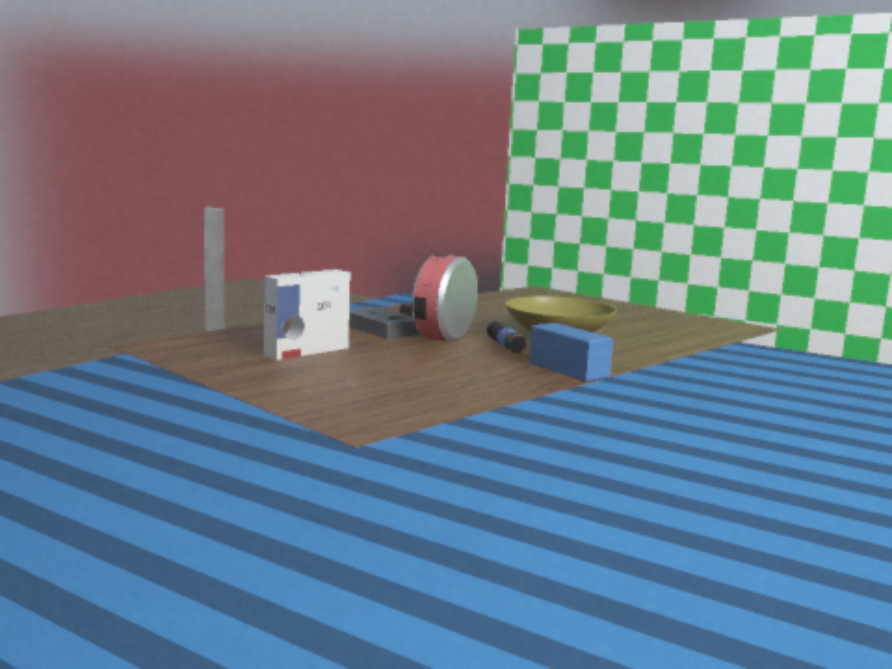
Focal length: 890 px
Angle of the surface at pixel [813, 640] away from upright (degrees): 90 deg
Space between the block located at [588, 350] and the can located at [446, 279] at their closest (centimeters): 9.1 cm
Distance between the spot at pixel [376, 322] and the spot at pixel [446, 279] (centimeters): 9.5 cm
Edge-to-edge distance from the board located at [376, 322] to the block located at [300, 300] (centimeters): 5.7 cm
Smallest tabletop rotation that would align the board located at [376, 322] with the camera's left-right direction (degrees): 50 deg
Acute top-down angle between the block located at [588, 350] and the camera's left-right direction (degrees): 53 deg
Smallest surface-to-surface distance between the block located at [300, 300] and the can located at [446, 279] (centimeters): 6.5 cm
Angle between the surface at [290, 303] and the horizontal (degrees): 90 deg
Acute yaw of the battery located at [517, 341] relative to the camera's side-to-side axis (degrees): 74 deg
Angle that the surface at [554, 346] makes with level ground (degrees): 90 deg
